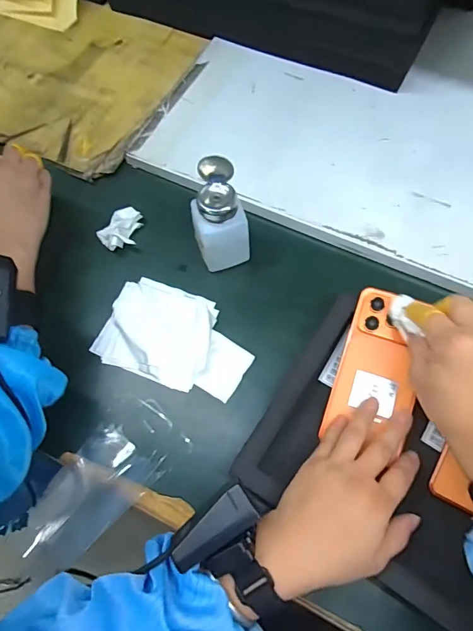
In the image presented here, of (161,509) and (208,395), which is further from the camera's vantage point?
(208,395)

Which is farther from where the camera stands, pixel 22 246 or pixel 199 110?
pixel 199 110

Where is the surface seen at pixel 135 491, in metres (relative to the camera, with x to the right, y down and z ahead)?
(-0.094, 0.163, 0.386)

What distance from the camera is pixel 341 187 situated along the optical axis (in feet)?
1.62

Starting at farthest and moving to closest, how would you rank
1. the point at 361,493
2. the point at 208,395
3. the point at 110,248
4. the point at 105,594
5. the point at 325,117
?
the point at 325,117, the point at 110,248, the point at 208,395, the point at 361,493, the point at 105,594

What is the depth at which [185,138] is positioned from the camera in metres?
0.52

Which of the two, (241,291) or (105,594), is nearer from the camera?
(105,594)

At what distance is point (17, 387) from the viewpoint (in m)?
0.34

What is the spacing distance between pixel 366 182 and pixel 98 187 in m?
0.33

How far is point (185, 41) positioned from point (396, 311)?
491mm

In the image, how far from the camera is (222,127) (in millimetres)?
526

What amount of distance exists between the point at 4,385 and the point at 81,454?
0.358 feet

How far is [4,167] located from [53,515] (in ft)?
1.06

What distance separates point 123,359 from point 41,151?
282 mm

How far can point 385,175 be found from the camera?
1.630 ft

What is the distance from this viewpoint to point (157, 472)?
39.1cm

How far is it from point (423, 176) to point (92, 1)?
0.53m

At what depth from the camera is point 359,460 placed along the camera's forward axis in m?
0.35

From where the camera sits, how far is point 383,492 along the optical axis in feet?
1.07

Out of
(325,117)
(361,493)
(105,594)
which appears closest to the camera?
(105,594)

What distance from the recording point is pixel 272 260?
0.47 m

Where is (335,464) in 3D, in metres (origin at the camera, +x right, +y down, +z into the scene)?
(0.081, 0.122, 0.342)

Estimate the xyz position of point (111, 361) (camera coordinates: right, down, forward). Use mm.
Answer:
(-131, 49, 436)
